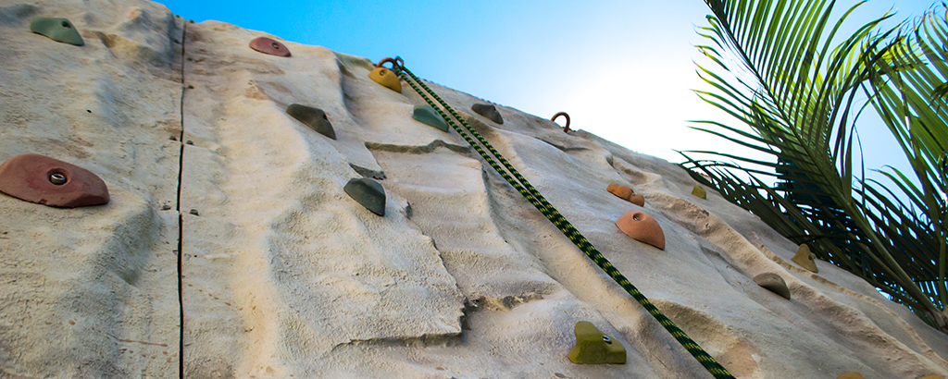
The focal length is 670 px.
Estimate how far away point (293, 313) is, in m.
1.129
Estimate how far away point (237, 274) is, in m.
1.231
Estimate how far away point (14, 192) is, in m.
1.160
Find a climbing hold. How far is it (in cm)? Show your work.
Location: (595, 347)
Edges: (573, 330), (625, 359)
Size in the image = √((625 - 573)² + (359 - 330)²) = 60 px
Physical size ≈ 11.0 cm
Distance from the camera = focal length · physical size / size in the image = 670 · 11.0 / 60 = 122.8 cm
